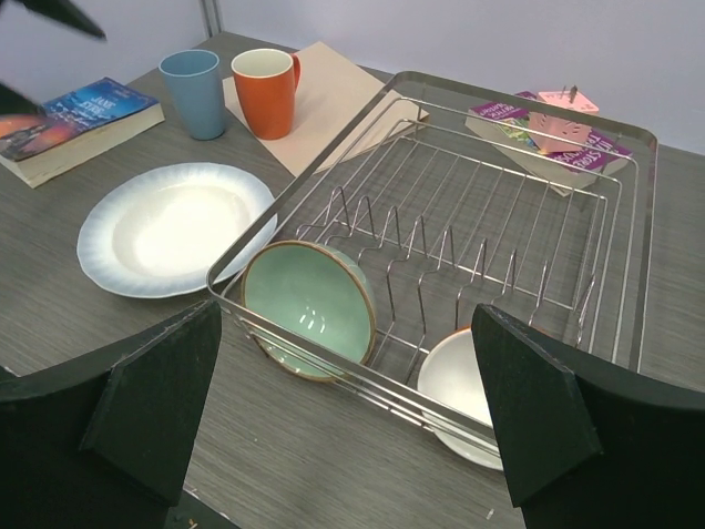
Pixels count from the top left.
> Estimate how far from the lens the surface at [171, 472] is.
110 millimeters
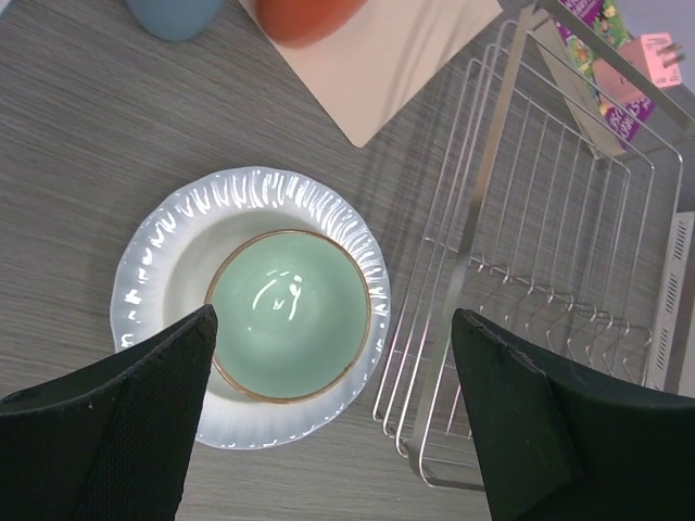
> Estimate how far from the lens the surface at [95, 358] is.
301 millimeters
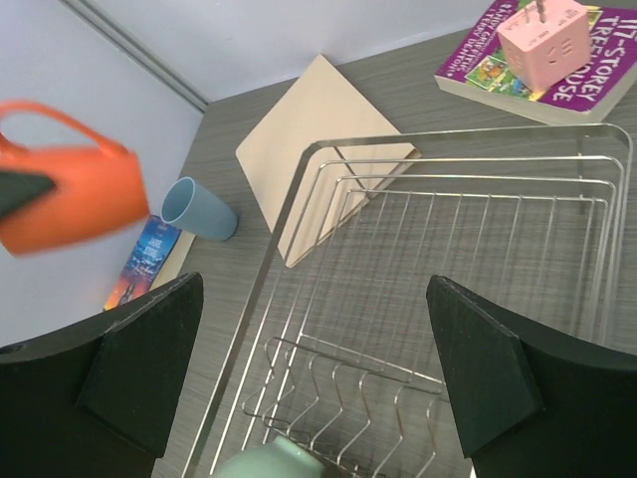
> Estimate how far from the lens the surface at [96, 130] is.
721 millimeters
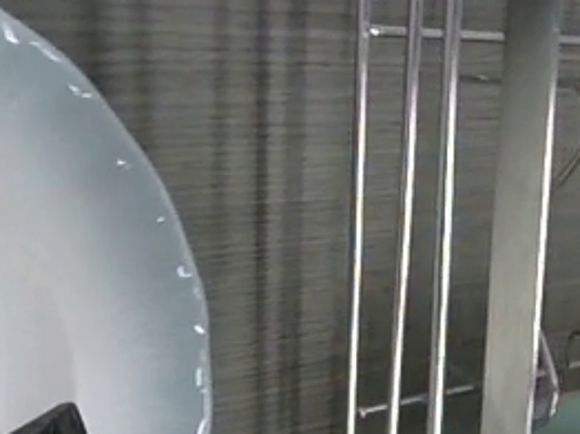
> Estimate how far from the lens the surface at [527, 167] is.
147 millimeters
